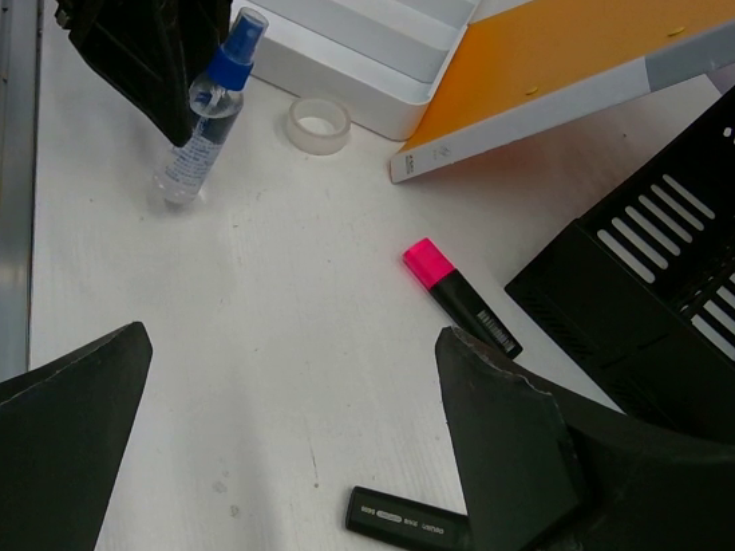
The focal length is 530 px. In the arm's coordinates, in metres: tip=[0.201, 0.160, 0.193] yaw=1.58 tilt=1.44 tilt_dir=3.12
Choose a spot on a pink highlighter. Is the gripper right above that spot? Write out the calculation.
Pink highlighter: pixel (427, 263)
Spot straight below the gripper: (237, 471)
Error right in the image ≈ 0.121 m
Error up in the image ≈ 0.144 m
Image right, in the arm's axes = (cos(yaw), sin(yaw)) = (cos(1.58), sin(1.58)) = (-0.009, 1.000)
Image up, in the arm's axes = (-sin(yaw), cos(yaw)) = (-1.000, -0.009)
Move = error right · image right + error up · image up = 0.121 · (-0.009, 1.000) + 0.144 · (-1.000, -0.009) = (-0.145, 0.120) m
New position = tip + move = (0.201, 0.160) + (-0.145, 0.120) = (0.056, 0.280) m
Distance to move = √((-0.145)² + 0.120²) = 0.188 m
Lined up (within 0.02 m)? 0.188 ≥ 0.02, so no
